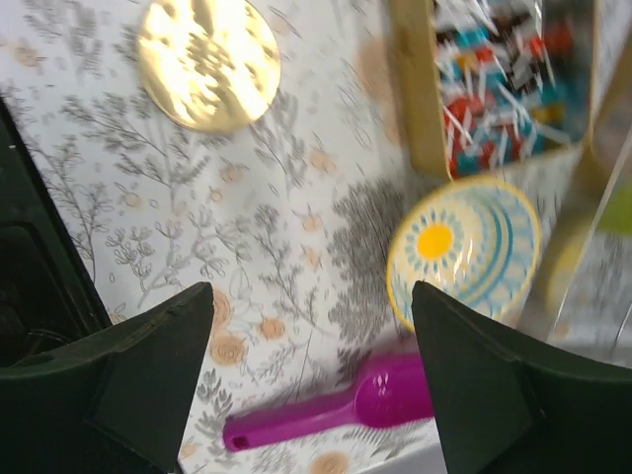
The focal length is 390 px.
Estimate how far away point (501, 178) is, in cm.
31.9
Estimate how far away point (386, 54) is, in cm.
26.6
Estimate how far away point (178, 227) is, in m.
0.27
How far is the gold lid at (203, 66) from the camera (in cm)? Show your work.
Physical size ≈ 8.2 cm
Edge pixels: (139, 66), (279, 66)
Size in the image = 279 - 139 = 140 px
Depth = focal length * physical size / size in the image = 390 * 8.2 / 140 = 22.8 cm
